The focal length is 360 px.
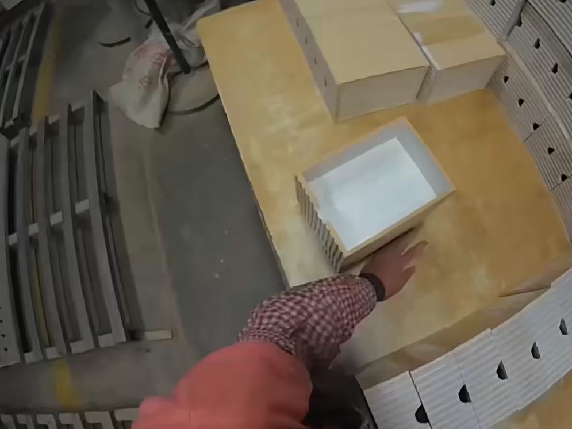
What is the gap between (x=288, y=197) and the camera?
669 mm

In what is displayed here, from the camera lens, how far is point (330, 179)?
52.3cm

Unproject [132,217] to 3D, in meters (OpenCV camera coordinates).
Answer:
(-0.657, 0.017, 1.415)

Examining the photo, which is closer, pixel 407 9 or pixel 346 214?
pixel 346 214

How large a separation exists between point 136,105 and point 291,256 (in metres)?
1.195

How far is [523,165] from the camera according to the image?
2.110 feet

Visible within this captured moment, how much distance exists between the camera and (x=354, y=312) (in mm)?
478

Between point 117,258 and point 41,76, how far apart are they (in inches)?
47.82

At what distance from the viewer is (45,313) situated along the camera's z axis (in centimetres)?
122.8

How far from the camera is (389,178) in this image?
0.560 m

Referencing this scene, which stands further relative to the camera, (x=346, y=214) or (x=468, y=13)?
(x=468, y=13)

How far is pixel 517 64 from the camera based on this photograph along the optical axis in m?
0.580

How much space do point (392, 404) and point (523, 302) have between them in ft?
1.238

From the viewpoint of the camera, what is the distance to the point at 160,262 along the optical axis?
133.6 cm

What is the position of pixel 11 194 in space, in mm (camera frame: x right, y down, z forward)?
(-1339, -80, 1339)

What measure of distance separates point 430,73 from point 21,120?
1965mm

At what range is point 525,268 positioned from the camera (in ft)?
1.920

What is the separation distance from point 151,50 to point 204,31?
0.785 metres

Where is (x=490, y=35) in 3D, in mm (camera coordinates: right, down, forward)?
(446, -386, 605)

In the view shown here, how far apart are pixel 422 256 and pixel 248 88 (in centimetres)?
50.1
